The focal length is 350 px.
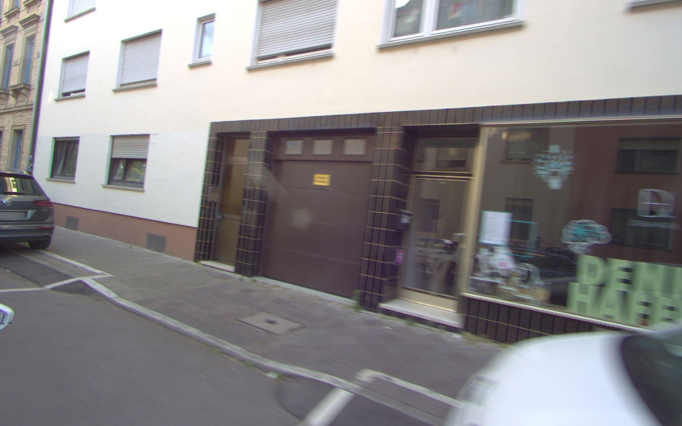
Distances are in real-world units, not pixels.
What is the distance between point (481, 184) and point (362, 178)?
6.83 ft

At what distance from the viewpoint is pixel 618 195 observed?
14.9 feet

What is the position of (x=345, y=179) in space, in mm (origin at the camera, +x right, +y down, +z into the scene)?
(43, -744, 6362)

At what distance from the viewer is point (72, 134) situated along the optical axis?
11.6m

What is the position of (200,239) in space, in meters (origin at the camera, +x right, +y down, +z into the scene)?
(-3.22, 0.37, 7.94)

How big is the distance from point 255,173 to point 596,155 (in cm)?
575

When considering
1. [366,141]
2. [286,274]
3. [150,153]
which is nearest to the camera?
[366,141]

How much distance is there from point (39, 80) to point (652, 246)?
1827cm

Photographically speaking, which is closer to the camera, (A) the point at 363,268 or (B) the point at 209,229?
(A) the point at 363,268

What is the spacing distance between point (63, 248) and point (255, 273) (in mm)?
5023

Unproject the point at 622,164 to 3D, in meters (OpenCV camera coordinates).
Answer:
(3.48, -0.69, 4.36)

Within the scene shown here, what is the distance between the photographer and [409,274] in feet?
22.1

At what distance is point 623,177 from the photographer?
4.34 meters

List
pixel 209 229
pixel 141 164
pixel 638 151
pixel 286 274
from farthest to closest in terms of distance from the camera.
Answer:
pixel 141 164 → pixel 209 229 → pixel 286 274 → pixel 638 151

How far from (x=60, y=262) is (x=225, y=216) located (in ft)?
10.7

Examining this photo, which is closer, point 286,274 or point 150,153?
point 286,274

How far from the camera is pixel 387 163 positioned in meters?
5.64

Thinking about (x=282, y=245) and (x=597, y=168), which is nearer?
(x=597, y=168)

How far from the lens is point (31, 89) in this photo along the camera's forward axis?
44.4ft

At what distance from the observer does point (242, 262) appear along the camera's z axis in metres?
7.18

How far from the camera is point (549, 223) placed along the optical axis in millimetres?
4476

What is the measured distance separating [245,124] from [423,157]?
3743 millimetres

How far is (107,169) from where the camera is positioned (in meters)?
10.4
